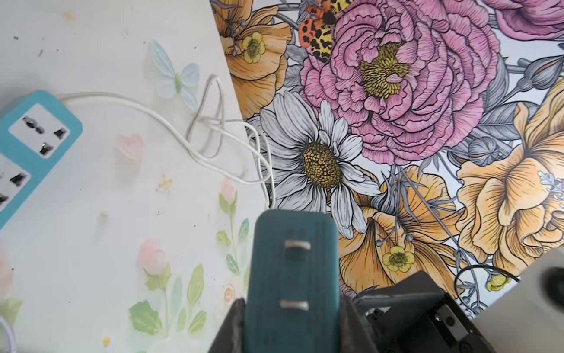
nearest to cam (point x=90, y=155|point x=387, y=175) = Point x=90, y=155
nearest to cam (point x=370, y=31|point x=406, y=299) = Point x=406, y=299
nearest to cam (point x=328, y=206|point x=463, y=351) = Point x=463, y=351
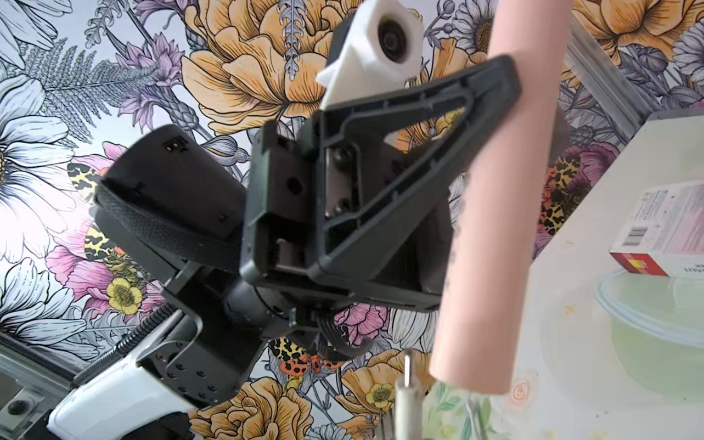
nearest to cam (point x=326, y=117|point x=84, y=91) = Point x=326, y=117
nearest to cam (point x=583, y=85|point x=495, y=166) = Point x=495, y=166
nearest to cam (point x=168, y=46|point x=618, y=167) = Point x=618, y=167
